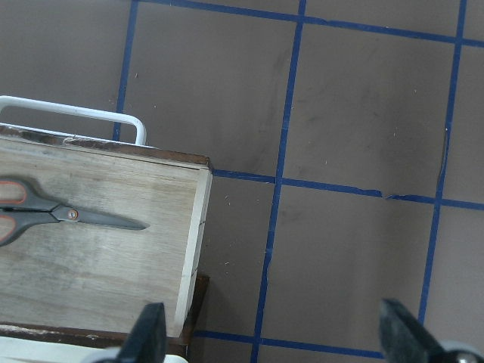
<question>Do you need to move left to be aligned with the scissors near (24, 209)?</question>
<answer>yes</answer>
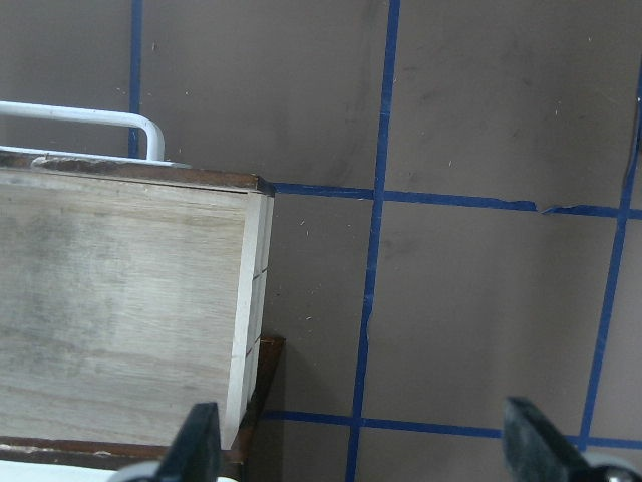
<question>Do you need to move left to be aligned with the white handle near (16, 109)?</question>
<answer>yes</answer>
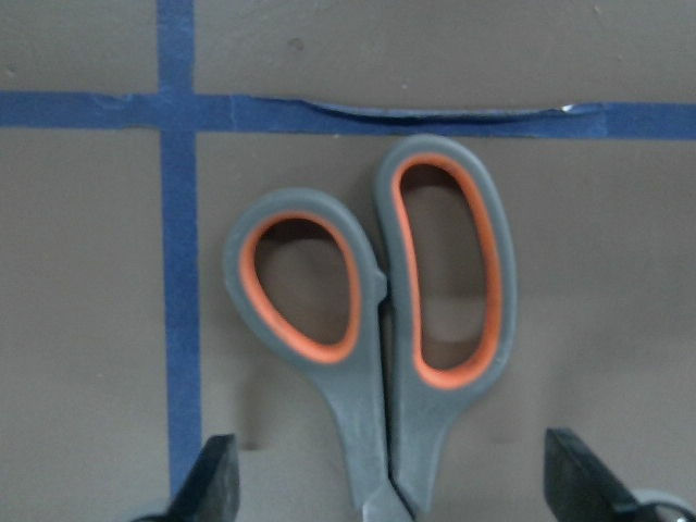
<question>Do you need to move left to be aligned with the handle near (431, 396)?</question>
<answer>no</answer>
